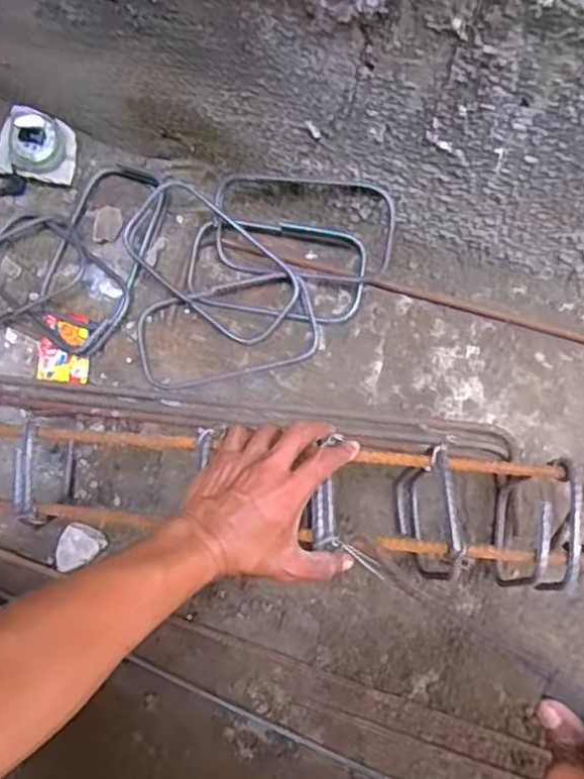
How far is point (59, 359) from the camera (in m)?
0.80
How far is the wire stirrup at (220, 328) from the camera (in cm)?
76.8
